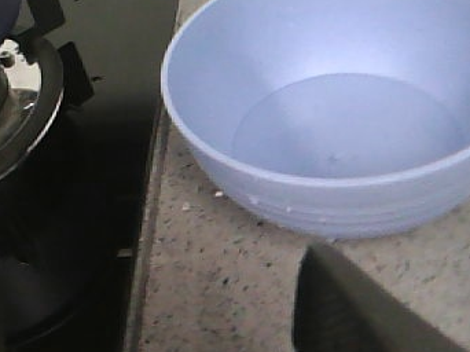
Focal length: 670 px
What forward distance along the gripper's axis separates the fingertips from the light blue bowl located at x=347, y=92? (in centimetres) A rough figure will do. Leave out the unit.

24

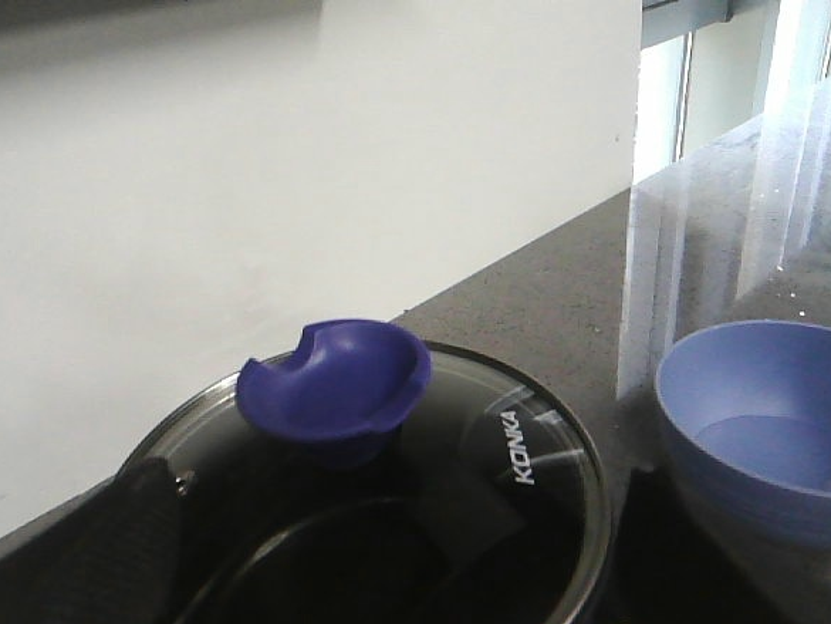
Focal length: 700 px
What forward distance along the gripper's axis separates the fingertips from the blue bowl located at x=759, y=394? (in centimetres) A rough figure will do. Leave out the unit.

30

